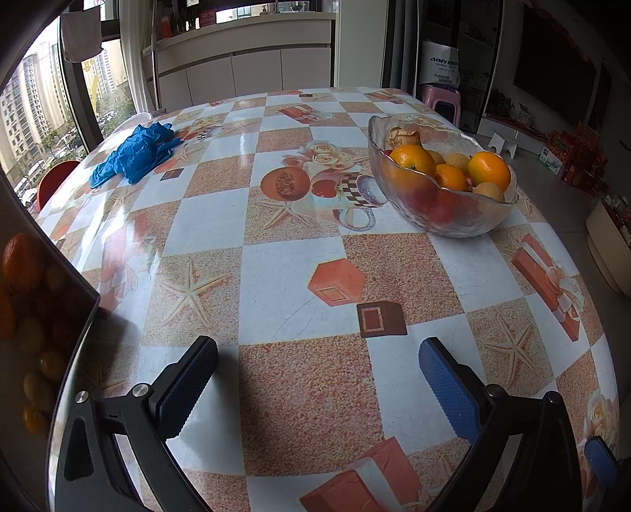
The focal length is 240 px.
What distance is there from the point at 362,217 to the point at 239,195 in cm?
9.9

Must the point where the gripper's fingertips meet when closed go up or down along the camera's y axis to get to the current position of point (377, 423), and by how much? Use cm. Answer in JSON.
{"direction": "down", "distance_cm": 3.5}

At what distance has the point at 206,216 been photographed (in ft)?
0.557

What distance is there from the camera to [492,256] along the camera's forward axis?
5.88 inches

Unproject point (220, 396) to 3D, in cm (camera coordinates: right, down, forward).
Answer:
(-4.6, 6.0, 9.8)

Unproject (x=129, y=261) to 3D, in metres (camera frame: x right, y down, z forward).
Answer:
(-0.143, -0.006, 0.145)

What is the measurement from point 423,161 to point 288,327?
125 millimetres

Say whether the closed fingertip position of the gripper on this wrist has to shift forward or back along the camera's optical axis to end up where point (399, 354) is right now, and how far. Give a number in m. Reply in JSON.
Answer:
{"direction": "back", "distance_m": 0.019}

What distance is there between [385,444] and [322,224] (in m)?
0.136

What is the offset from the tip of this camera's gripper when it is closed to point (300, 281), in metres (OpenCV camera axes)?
(-0.010, -0.028, 0.006)

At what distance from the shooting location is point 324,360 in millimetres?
110

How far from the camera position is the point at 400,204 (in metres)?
0.151

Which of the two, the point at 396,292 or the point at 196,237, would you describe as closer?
the point at 396,292

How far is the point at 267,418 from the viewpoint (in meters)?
0.093

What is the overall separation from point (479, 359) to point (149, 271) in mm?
215

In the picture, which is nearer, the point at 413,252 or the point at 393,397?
the point at 393,397

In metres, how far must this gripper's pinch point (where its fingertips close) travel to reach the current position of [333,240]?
0.060

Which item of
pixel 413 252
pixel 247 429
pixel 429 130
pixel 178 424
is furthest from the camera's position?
pixel 429 130

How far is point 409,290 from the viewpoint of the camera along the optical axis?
0.437 ft

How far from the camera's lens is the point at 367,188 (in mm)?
190

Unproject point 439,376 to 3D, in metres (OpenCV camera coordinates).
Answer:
(0.049, 0.043, 0.083)

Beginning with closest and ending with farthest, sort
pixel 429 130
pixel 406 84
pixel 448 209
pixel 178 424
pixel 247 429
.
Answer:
pixel 178 424
pixel 247 429
pixel 448 209
pixel 429 130
pixel 406 84

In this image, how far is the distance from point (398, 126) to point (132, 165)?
29.1 cm

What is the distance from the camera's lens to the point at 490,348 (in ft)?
0.358

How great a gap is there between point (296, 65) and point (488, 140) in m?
1.804

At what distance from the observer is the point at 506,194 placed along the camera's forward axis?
0.135m

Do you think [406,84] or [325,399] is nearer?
[325,399]
